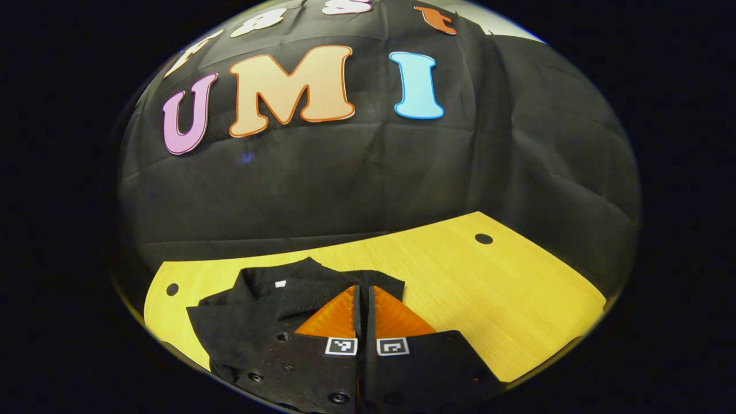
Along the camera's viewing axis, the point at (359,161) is 442 mm out.
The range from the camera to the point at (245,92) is 316 mm.
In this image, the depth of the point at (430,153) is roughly 446 mm.
